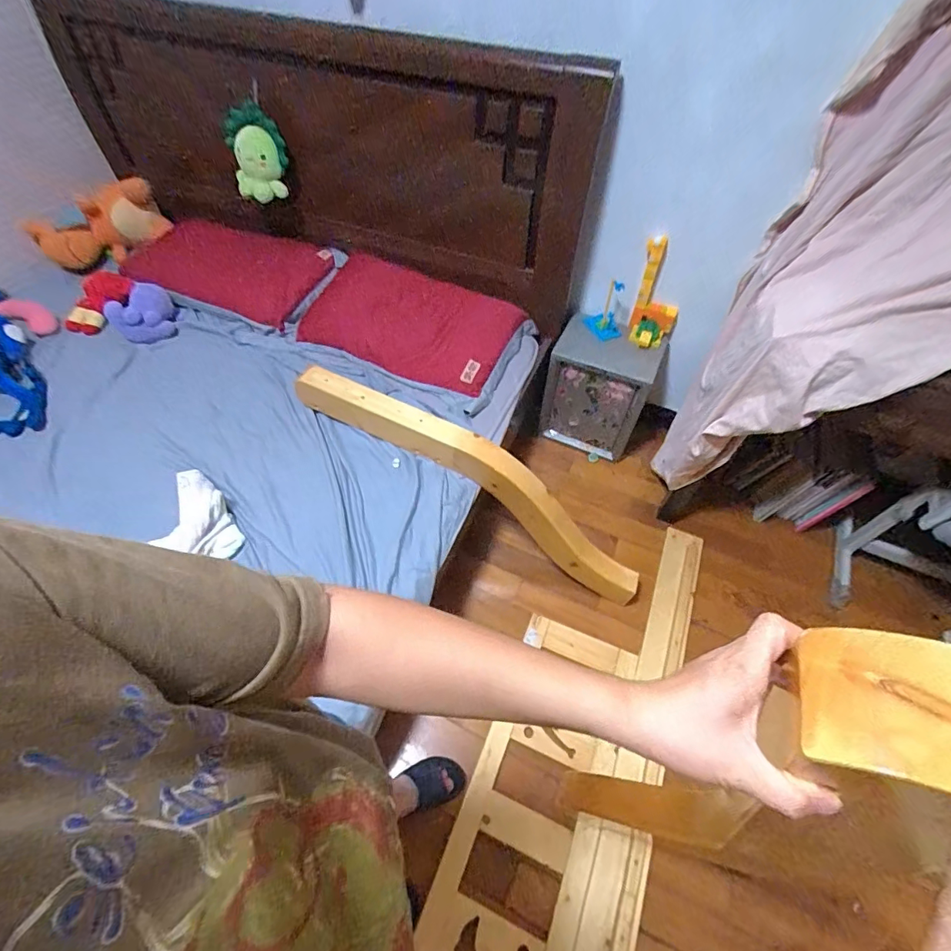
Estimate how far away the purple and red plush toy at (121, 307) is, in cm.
149.2
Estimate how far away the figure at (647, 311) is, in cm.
138.4
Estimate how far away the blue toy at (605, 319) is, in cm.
144.1
